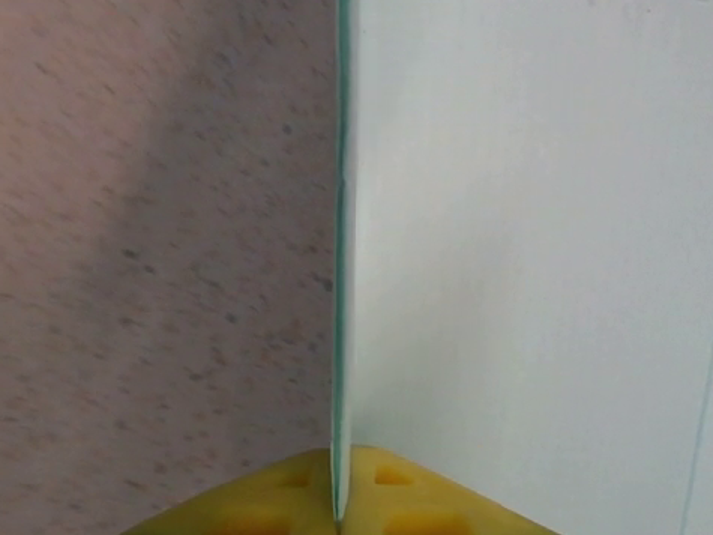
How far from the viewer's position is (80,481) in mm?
219

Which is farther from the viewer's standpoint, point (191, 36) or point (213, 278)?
point (191, 36)

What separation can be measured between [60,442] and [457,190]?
0.640 feet

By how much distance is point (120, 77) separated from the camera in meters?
0.245

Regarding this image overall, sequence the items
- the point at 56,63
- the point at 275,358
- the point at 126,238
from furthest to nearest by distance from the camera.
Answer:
the point at 56,63 > the point at 126,238 > the point at 275,358

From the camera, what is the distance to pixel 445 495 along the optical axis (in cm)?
7.4

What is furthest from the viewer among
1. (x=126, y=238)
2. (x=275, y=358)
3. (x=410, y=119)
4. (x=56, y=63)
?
(x=56, y=63)

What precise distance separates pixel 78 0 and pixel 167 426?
19.3 cm

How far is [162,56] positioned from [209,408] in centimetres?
14.6

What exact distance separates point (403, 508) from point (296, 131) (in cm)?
17.3

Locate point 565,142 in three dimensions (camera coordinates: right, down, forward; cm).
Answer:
(4.0, -2.4, 11.3)

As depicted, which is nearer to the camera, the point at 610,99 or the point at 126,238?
the point at 610,99

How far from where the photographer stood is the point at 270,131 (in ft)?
0.734

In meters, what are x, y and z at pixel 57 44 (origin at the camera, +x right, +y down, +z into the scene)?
(-0.135, -0.101, 0.256)

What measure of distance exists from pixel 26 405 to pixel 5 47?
0.540 feet

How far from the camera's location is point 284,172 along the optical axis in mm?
220

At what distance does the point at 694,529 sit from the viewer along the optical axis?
0.119 metres

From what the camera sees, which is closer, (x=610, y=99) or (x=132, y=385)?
(x=610, y=99)

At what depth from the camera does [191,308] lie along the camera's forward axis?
0.219 metres

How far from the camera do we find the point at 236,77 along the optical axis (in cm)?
23.1

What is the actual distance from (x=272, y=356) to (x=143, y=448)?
0.061 metres

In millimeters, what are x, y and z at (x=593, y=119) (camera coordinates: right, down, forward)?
(46, -29, 114)

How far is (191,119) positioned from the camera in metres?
0.233
